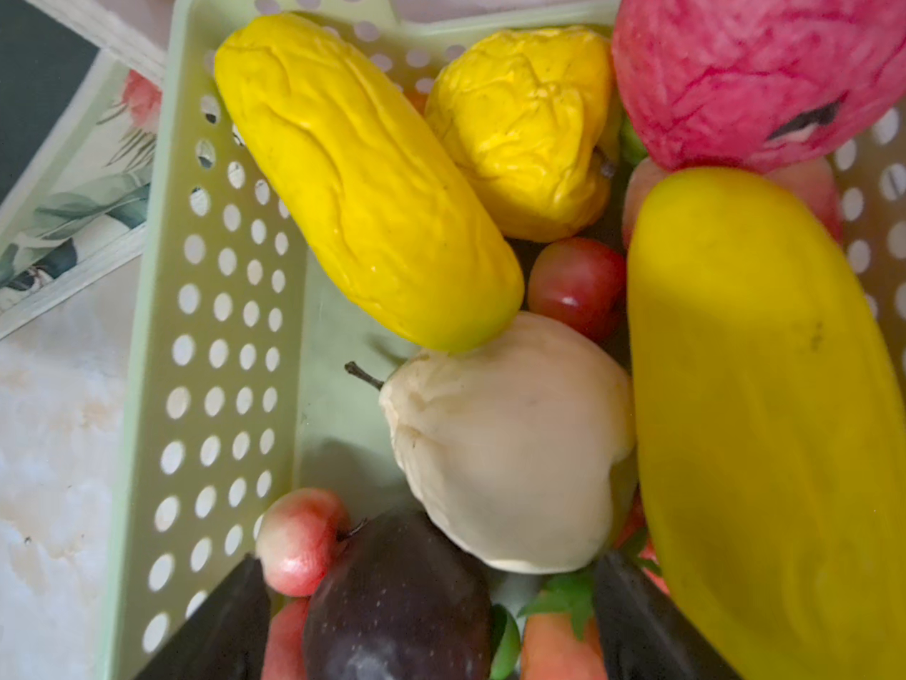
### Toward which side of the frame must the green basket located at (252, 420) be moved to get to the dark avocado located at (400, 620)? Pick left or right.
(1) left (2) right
(2)

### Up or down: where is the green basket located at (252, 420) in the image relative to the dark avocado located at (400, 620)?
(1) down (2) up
(2)

